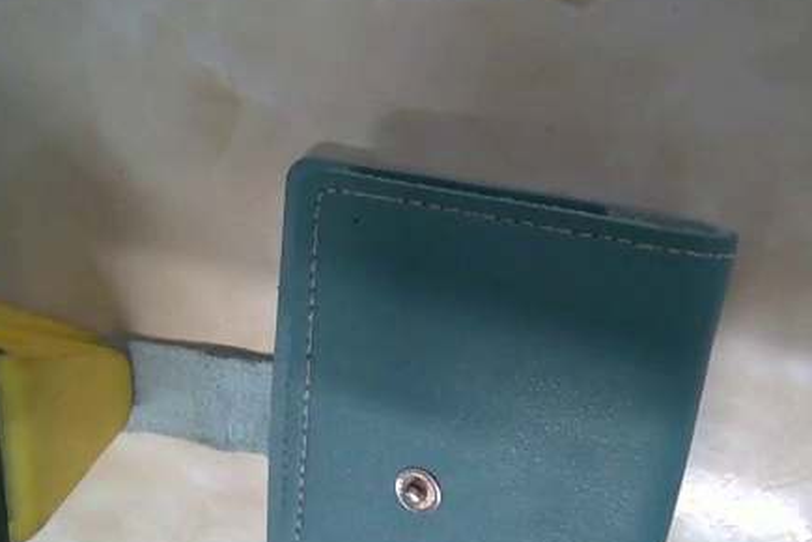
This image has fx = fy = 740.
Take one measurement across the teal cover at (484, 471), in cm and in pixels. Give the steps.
Real span ≈ 7.3 cm
Endpoints: (270, 432), (672, 506)
Apparent span = √((672 - 270)² + (506 - 432)²) = 409 px
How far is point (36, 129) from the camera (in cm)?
14.5
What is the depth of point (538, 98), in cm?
12.5
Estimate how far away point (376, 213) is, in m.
0.120
